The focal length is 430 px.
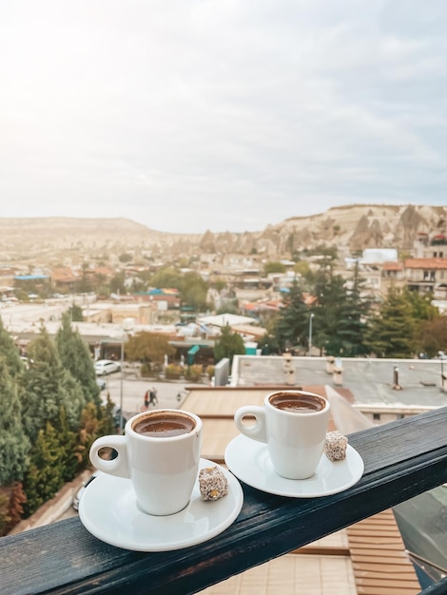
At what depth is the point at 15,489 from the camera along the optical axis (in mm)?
5562

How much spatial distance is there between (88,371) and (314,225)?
22.6 ft

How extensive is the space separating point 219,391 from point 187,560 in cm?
271

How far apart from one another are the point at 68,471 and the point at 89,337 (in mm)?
3078

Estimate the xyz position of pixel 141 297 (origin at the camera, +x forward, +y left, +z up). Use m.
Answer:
(9.52, 1.82, -0.01)

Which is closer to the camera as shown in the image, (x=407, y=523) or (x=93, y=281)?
(x=407, y=523)

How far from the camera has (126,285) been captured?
9391mm

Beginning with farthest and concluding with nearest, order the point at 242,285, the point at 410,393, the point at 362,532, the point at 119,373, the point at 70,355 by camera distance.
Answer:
the point at 242,285 → the point at 119,373 → the point at 70,355 → the point at 410,393 → the point at 362,532

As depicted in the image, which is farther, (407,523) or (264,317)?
(264,317)

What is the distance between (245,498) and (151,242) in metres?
10.6

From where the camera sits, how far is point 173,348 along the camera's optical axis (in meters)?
8.78

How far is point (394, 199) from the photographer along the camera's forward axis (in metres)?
11.8

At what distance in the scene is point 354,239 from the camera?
10695mm

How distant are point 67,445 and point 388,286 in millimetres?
7483

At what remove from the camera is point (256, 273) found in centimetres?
1070

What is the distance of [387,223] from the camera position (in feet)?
34.4

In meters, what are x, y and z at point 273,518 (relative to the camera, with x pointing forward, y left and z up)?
(0.31, -0.04, -0.16)

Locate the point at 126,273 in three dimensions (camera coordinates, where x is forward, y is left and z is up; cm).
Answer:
(967, 216, 54)

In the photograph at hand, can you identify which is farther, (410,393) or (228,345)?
(228,345)

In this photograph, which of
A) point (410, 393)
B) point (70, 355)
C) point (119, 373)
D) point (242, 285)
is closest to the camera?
point (410, 393)

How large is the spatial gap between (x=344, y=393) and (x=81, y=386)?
4.30 meters

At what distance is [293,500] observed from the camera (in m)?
0.33

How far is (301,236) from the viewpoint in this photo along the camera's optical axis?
460 inches
